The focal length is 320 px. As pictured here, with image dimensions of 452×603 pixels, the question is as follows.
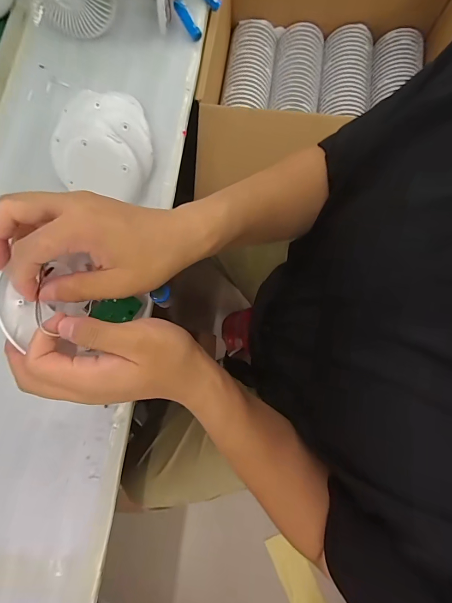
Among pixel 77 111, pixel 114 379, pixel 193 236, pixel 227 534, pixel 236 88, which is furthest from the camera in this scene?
pixel 227 534

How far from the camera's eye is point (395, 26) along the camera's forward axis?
70.0 centimetres

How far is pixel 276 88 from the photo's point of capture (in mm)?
736

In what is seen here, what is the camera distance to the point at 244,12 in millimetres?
700

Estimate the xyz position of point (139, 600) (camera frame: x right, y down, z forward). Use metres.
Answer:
(-0.275, 0.933, 1.062)

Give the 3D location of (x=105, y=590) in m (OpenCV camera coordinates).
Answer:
(-0.373, 0.885, 1.036)

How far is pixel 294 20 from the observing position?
716 mm

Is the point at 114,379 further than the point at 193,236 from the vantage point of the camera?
No

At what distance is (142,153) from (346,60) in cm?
60.9

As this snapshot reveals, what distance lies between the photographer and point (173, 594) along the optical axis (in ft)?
3.552

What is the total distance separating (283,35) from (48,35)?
1.722 feet

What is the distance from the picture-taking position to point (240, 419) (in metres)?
0.280

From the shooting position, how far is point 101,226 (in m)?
0.206

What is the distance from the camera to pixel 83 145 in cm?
41.0

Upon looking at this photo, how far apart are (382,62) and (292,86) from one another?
204 millimetres

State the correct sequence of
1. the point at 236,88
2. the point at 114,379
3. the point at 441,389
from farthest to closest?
the point at 236,88 > the point at 114,379 > the point at 441,389

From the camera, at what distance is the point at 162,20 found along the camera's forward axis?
0.494 meters

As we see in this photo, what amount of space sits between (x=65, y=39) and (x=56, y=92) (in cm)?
9.1

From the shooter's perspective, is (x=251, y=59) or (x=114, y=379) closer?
(x=114, y=379)

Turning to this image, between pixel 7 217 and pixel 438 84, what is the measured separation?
30.6 centimetres

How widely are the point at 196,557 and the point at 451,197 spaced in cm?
127.6

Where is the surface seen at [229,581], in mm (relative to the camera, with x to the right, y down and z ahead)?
(9, 903, 1101)
